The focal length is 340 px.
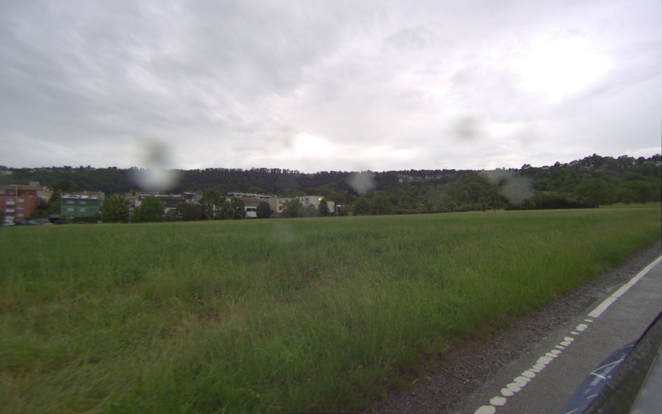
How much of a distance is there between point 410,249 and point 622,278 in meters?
4.37

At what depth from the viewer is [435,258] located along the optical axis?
293 inches

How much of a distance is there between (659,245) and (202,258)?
16.4 m

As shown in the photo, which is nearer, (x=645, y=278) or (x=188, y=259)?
(x=188, y=259)

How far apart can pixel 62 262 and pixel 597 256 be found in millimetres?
11930

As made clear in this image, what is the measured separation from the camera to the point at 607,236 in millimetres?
11728

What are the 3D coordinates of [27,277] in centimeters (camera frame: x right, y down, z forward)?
(-443, 106, 508)

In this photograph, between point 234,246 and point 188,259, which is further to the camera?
point 234,246

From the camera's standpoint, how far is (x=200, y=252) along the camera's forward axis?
7.54 meters

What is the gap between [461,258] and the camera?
23.9 feet

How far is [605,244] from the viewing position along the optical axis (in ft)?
32.8

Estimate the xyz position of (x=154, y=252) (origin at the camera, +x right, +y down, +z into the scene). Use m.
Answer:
(-3.72, 1.02, 7.40)

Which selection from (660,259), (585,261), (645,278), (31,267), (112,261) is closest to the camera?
(31,267)

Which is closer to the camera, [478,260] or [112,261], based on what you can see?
[112,261]

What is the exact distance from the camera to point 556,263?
24.7 feet

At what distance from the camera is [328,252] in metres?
7.85

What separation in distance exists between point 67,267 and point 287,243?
460 centimetres

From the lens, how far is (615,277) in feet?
23.8

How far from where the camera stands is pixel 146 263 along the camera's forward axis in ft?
20.5

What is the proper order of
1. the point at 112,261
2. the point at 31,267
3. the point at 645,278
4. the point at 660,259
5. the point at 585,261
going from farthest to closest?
the point at 660,259 → the point at 585,261 → the point at 645,278 → the point at 112,261 → the point at 31,267

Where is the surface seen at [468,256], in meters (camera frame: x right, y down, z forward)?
(3.13, 1.13, 7.55)

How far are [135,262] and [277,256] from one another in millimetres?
2606

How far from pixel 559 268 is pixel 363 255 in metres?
3.93
